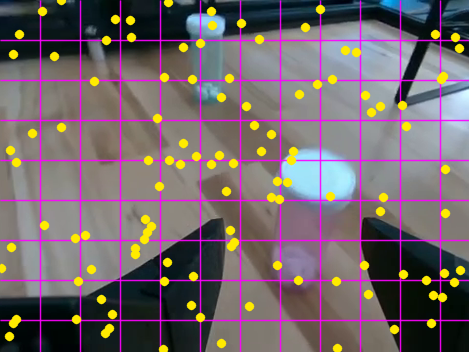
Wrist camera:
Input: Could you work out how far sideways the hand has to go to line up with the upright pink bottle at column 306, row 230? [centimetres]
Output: 0.3 right
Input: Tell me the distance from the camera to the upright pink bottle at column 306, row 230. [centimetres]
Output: 11.5
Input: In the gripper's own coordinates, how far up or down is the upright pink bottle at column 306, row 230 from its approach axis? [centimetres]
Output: 0.3 down
